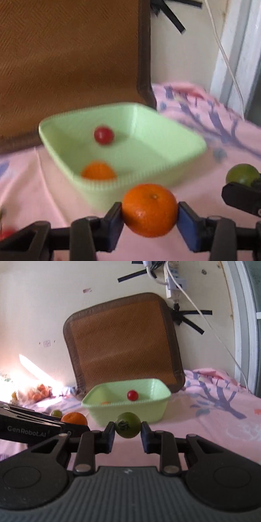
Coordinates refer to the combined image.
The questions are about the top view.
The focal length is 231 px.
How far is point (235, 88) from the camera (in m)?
0.632
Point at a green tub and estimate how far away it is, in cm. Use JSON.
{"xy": [130, 163], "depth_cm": 31.8}
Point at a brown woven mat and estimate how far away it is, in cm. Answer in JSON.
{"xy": [48, 44], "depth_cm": 33.5}
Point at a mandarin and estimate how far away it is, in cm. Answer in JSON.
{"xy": [149, 209], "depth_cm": 13.1}
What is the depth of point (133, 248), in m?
0.202
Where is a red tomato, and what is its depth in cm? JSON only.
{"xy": [104, 135], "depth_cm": 33.0}
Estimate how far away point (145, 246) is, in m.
0.206
